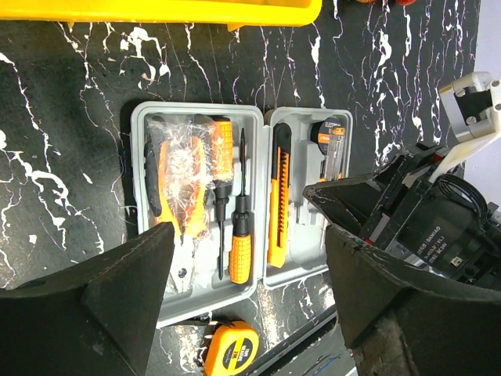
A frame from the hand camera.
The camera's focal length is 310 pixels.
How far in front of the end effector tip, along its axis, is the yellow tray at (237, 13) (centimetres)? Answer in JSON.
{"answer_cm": 15.1}

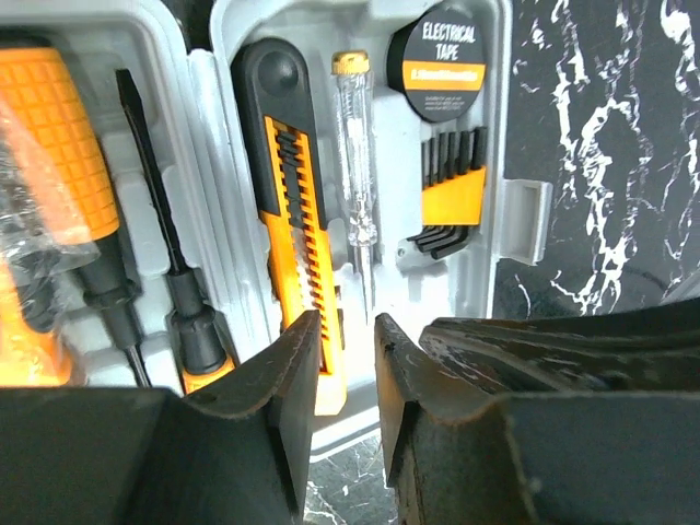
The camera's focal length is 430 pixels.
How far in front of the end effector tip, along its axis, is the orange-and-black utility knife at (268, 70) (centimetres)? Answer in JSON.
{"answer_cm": 5.5}

